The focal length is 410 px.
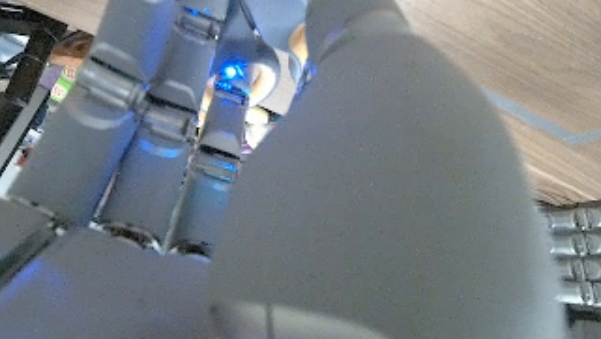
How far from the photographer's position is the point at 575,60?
48.1cm

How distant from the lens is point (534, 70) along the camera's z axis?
509mm

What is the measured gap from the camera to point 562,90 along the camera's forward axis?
1.751 feet

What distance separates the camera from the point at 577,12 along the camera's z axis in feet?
1.359

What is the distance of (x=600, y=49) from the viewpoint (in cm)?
45.6

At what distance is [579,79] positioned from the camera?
50.7cm
